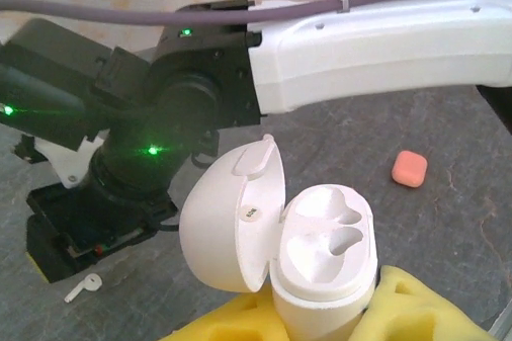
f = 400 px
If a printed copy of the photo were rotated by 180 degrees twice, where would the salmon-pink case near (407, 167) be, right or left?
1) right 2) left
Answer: 1
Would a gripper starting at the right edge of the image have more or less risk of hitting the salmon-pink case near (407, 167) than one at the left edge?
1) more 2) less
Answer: 1
